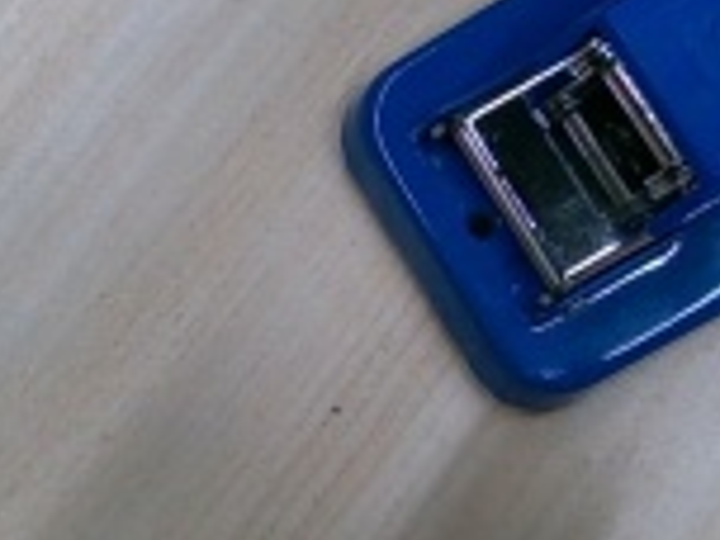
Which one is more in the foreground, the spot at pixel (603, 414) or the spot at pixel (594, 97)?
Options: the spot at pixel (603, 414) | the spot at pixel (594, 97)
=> the spot at pixel (594, 97)
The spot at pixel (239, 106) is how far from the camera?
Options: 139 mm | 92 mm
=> 139 mm
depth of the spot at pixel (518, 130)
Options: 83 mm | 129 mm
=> 129 mm
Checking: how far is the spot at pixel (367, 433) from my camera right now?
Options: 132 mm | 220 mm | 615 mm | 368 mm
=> 132 mm
